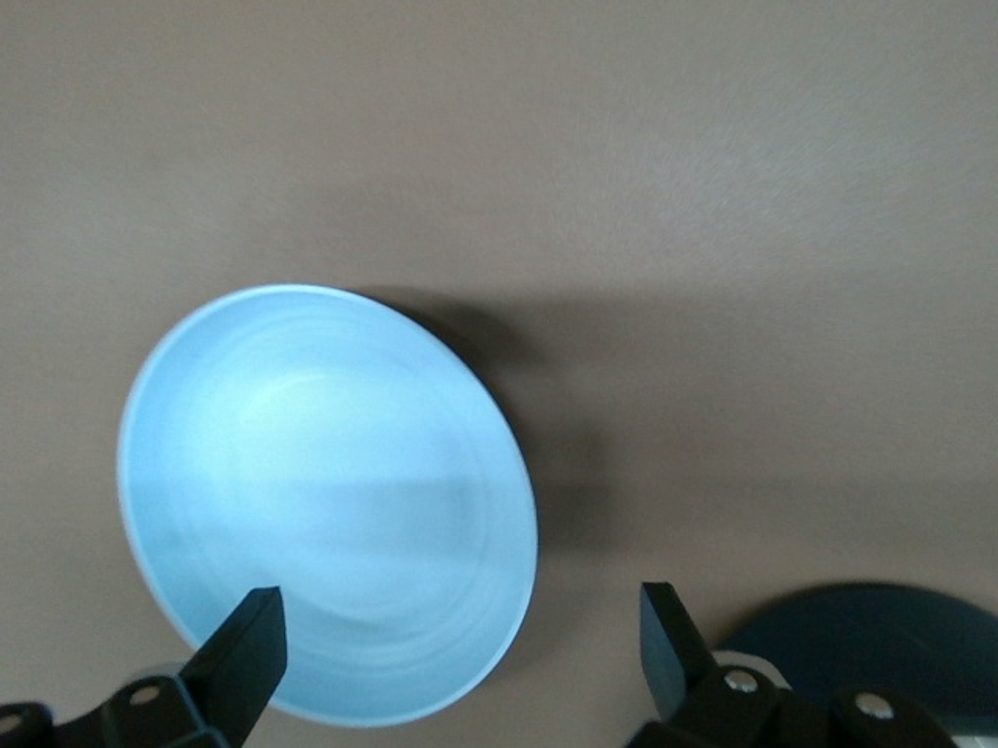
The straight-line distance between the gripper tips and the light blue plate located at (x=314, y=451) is 14 cm.
